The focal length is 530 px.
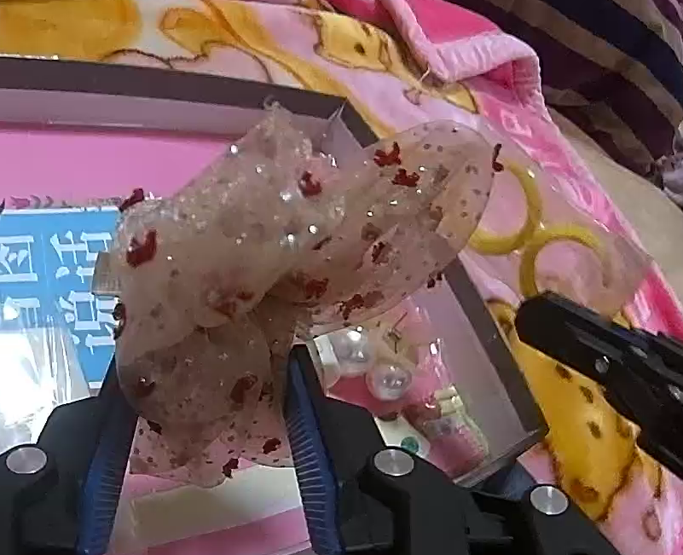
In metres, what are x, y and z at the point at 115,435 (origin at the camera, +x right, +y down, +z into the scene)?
(-0.040, 0.030, 0.087)

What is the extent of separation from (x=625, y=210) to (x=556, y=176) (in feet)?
0.725

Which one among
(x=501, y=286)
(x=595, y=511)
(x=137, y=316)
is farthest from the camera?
(x=501, y=286)

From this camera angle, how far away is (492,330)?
0.804ft

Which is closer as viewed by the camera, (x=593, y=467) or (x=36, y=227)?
(x=36, y=227)

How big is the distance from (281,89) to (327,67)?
0.132 m

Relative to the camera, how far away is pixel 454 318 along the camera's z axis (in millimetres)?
261

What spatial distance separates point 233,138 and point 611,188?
55.0 centimetres

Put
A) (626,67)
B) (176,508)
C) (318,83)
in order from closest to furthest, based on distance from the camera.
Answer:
(176,508), (318,83), (626,67)

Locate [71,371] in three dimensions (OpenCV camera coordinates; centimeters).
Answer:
(-8.1, 3.0, 14.4)

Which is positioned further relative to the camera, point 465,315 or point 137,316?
point 465,315

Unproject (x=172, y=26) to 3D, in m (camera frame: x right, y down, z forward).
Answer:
(-0.119, -0.188, 0.345)

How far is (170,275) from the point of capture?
94 millimetres

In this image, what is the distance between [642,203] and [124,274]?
783mm

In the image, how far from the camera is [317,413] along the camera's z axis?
0.320 ft

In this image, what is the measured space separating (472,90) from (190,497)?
1.682 feet

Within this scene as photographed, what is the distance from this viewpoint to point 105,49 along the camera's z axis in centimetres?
29.2

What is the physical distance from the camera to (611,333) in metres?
0.168

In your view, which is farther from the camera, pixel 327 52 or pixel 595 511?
pixel 327 52

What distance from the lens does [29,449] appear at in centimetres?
7.1

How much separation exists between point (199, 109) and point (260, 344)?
202mm

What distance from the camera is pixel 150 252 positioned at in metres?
0.093

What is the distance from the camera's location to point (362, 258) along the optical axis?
11.1cm
